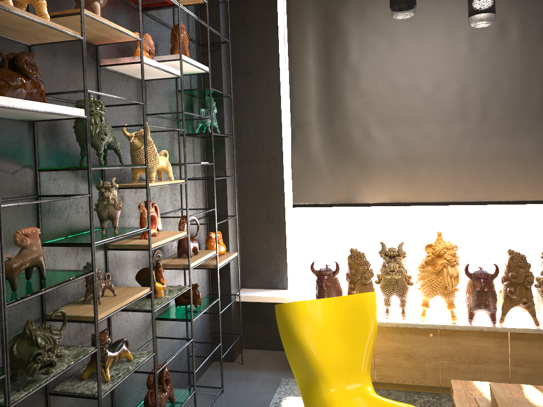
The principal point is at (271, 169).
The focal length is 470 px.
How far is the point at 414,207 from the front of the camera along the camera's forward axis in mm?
4202

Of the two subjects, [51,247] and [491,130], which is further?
[491,130]

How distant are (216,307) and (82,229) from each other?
1956mm

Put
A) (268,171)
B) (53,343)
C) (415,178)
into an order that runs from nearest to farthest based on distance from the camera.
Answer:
(53,343) < (415,178) < (268,171)

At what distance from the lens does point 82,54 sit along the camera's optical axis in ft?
6.60

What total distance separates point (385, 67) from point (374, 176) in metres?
0.93

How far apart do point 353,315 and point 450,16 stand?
2536mm

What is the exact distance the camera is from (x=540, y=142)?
3689 millimetres

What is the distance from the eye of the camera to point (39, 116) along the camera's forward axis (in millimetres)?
1924

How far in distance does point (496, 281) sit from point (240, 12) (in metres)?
3.27

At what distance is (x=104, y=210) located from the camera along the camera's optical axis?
224 cm

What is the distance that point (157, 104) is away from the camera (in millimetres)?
3221

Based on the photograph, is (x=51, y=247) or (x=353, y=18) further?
(x=353, y=18)

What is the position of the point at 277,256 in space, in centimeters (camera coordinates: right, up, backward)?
(5, -79, -423)

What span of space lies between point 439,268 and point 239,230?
1814mm

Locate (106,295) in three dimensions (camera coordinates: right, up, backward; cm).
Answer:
(-83, -64, -238)

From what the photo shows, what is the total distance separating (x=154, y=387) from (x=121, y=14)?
223 cm

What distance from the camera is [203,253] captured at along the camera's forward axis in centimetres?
340

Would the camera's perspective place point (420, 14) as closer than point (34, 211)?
No

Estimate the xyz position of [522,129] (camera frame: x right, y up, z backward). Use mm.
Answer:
(1993, 322, -3722)

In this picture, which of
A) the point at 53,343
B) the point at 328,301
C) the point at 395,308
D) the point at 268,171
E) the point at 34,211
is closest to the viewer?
the point at 53,343

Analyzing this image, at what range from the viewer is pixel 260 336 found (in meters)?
4.29

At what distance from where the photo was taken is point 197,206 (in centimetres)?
384
